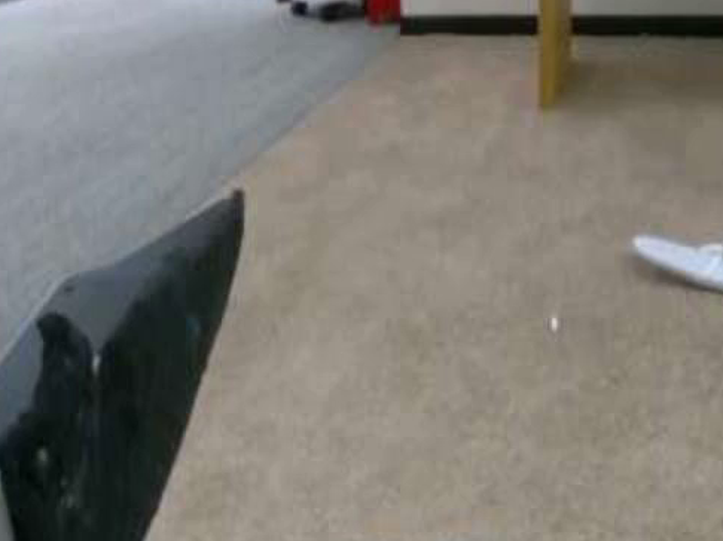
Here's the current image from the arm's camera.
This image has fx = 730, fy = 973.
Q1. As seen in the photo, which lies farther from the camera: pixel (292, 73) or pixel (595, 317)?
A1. pixel (292, 73)

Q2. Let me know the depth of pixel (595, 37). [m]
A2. about 2.07 metres

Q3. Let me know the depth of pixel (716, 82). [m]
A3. about 1.62 metres

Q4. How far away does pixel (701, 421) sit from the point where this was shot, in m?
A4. about 0.74 metres

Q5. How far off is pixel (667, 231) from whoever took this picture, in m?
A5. about 1.08 metres

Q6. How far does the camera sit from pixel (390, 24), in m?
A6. about 2.43 metres

